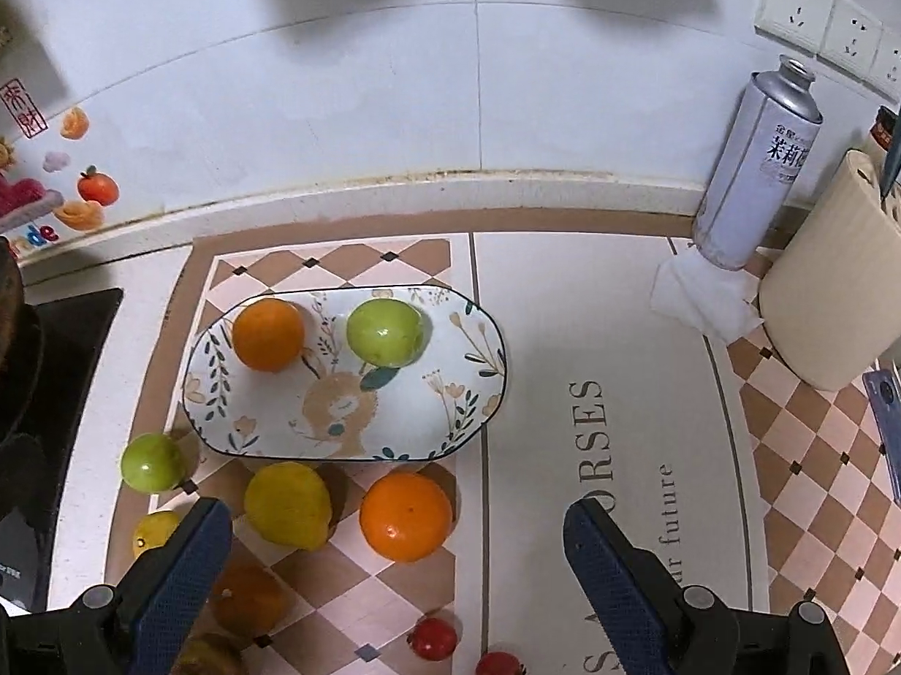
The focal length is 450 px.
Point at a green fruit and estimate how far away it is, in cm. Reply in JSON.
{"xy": [384, 329], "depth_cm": 33.3}
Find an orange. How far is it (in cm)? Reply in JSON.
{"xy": [405, 513], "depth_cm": 27.6}
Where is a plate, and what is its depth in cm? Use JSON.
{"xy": [332, 405], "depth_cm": 36.2}
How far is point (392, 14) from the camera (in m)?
0.270
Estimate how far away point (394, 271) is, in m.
0.425
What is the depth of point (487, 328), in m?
0.353
